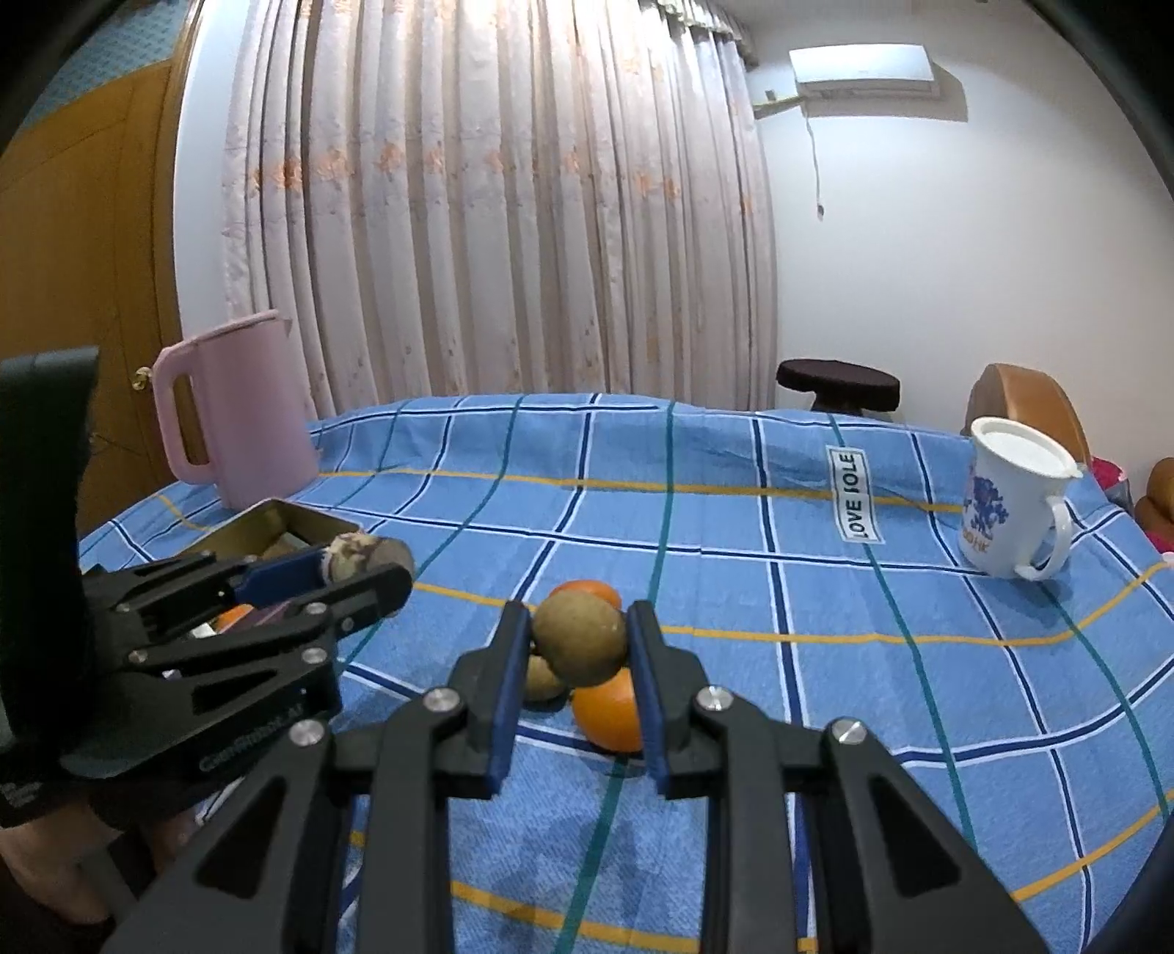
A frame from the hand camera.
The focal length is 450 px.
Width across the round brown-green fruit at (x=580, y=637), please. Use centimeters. Just about 2.7 cm.
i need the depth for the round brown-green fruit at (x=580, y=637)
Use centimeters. That's 10.9 cm.
